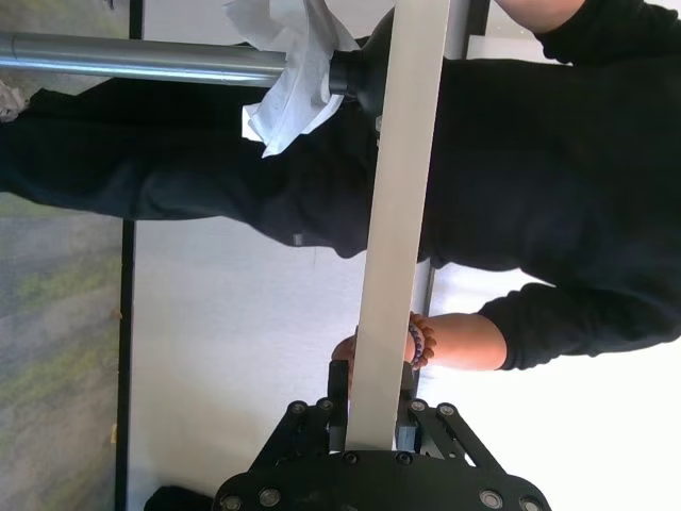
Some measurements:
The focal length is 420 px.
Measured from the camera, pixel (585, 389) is 49.3 in away.
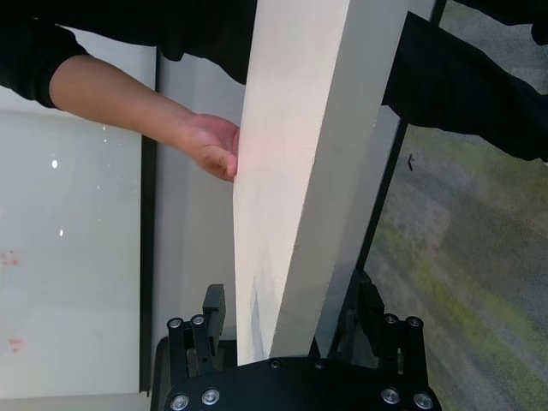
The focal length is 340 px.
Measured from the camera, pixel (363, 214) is 62.0 in away.
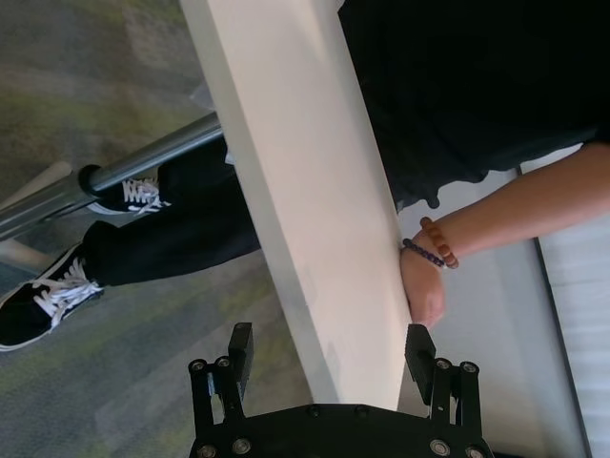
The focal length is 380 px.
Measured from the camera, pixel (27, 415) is 29.8 in away.
